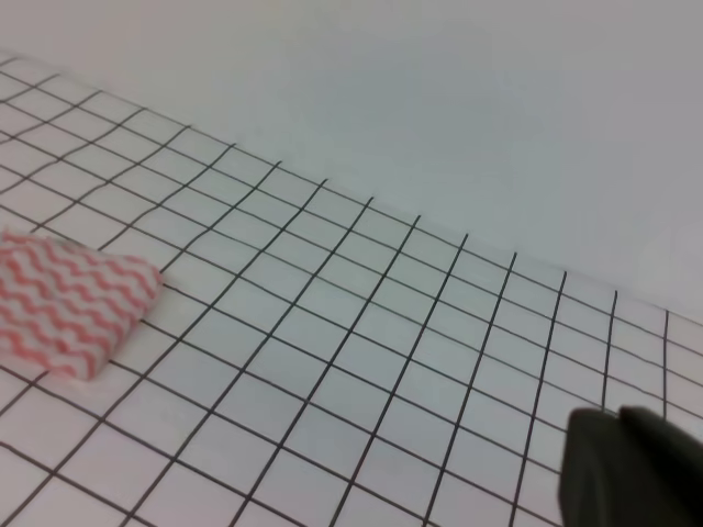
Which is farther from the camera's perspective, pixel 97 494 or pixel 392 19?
pixel 392 19

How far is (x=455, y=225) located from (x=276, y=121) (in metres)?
0.187

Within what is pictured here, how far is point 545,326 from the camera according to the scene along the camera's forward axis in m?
0.546

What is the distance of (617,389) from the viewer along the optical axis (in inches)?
20.12

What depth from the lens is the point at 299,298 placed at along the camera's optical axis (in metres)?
0.493

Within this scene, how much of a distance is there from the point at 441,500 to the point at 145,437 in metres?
0.174

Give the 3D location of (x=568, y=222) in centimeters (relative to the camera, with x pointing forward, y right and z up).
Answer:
(57.4, 19.6, 5.2)

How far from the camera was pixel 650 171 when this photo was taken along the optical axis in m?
0.524

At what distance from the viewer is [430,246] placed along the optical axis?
0.584 metres

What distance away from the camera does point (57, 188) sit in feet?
1.664

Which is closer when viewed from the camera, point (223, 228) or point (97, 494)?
point (97, 494)

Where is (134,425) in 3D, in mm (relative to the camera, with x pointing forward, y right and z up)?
(377, -115, -80)

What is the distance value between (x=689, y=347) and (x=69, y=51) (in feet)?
2.015

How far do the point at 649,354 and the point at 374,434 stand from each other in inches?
10.71

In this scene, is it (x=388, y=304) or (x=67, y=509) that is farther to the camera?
(x=388, y=304)

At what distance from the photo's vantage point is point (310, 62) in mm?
557

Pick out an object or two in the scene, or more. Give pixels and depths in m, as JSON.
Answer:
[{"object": "towel", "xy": [66, 302], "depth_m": 0.418}]

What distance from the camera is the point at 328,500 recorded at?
1.235 feet
